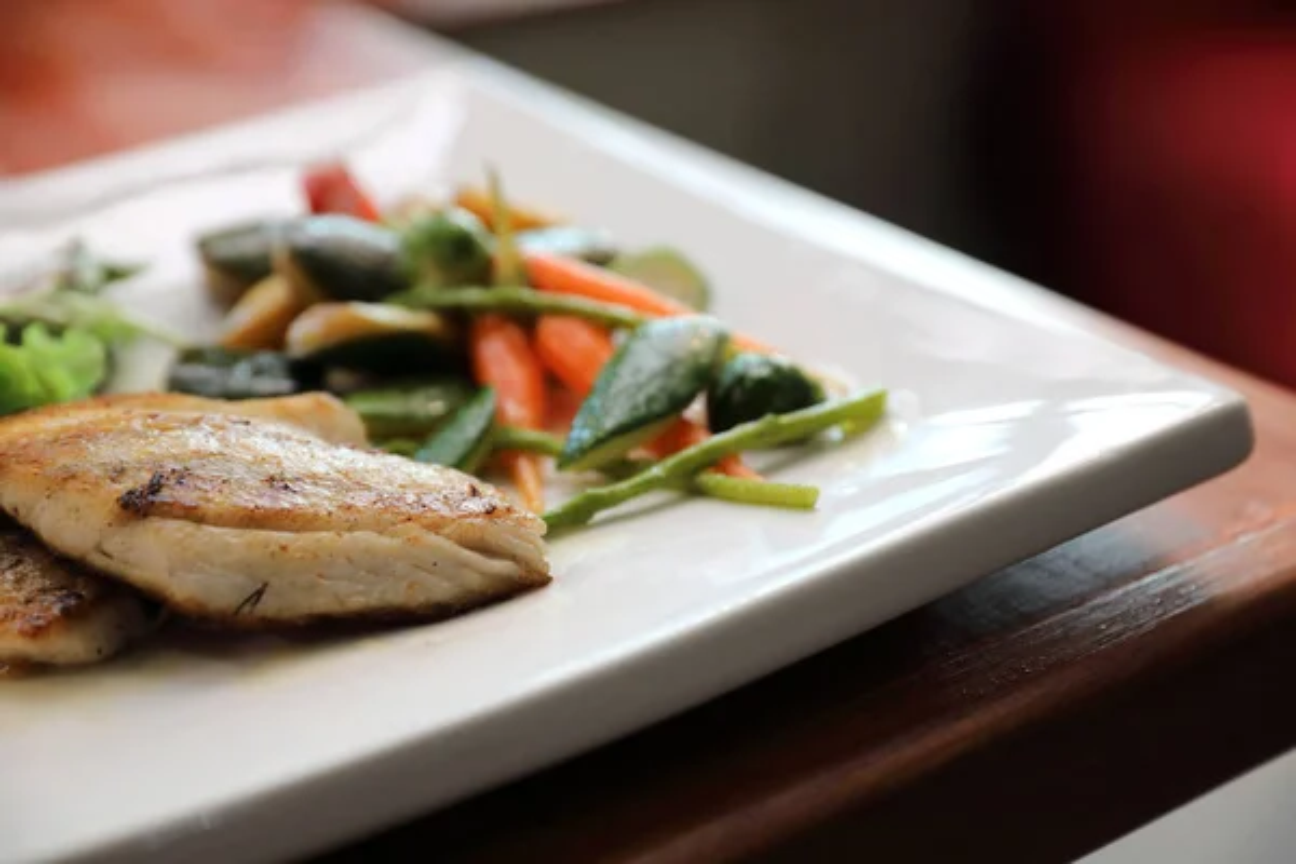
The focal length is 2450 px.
Work out how far the carrot stick at (612, 290) is from the camera's viewpoint. Use millimeters. Answer: 541 mm.
Can you tell how far pixel (1173, 579) is from the camera (millimeters)? Answer: 444 mm.
In terms of distance to the camera, which is greater: the sliced vegetable at (722, 448) or pixel (623, 703)? Answer: The sliced vegetable at (722, 448).
How far from the camera would you say the fish fillet piece at (281, 407) is (millimeters)? Answer: 463 mm.
So how far away from us is pixel (396, 98) in this picture (millimeters)? Answer: 714 mm.
